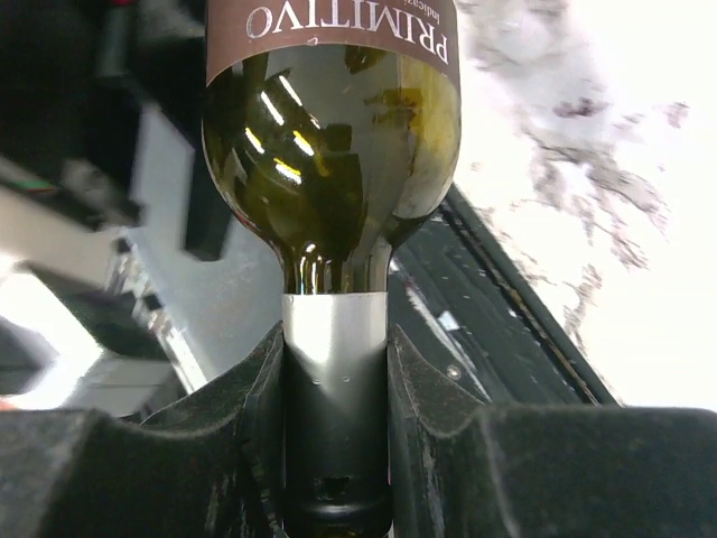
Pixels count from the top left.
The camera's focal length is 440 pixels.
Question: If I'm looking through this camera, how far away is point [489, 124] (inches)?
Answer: About 11.3 in.

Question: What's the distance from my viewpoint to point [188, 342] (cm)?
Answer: Around 69.6 cm.

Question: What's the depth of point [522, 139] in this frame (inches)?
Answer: The camera is 10.9 in from point [522, 139].

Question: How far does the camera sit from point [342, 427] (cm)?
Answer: The depth is 10.7 cm.

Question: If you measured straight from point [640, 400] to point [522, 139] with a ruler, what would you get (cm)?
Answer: Approximately 17.9 cm.

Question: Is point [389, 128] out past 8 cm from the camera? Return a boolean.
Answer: True

